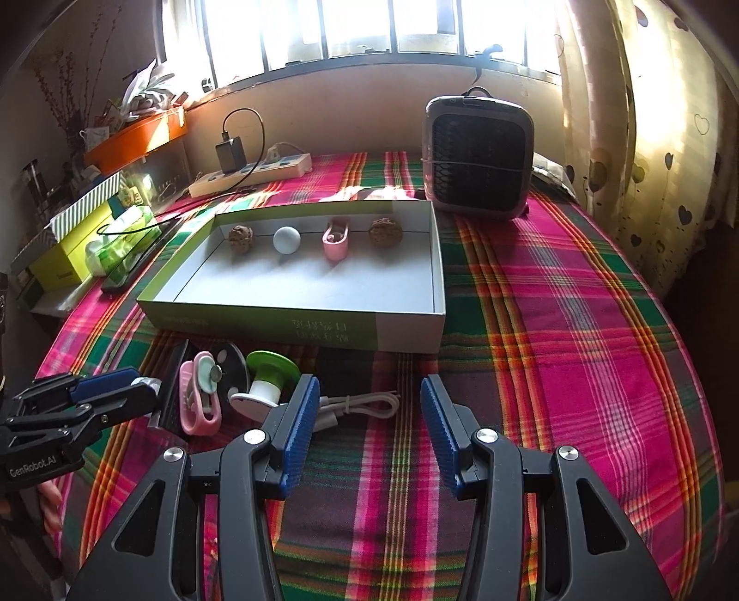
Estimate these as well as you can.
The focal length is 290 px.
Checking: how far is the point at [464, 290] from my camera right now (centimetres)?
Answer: It's 21.0 cm away.
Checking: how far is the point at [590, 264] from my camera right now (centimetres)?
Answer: It's 22.4 cm away.
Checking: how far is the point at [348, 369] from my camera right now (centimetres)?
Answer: It's 17.1 cm away.
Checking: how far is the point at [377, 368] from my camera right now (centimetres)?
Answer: It's 17.0 cm away.
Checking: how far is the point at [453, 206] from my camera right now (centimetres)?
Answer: It's 28.3 cm away.
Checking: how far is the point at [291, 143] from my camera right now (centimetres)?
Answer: It's 53.9 cm away.
